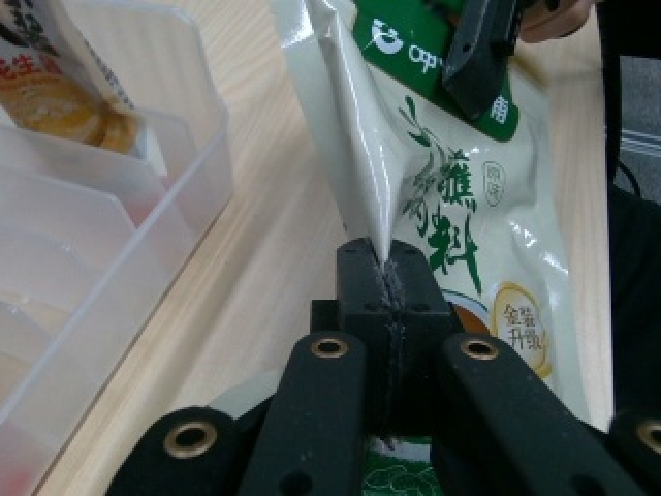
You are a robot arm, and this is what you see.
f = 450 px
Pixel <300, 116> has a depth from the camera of 30.2 cm.
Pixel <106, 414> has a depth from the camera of 18.5 cm.
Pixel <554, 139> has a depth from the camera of 27.8 cm.
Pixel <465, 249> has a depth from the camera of 17.0 cm.
